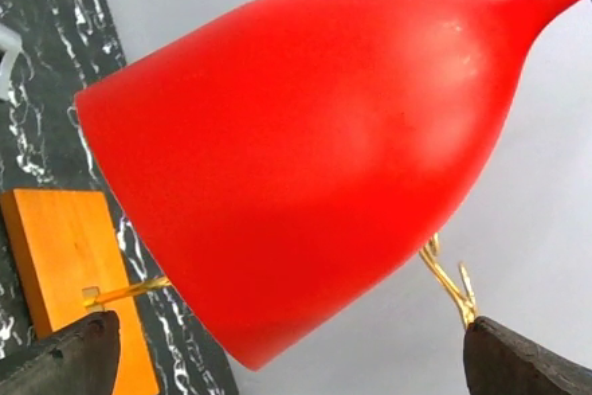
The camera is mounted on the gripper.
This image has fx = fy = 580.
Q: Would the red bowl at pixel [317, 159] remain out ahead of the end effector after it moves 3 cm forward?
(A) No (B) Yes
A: A
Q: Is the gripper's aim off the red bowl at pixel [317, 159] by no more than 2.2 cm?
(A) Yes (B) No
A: B
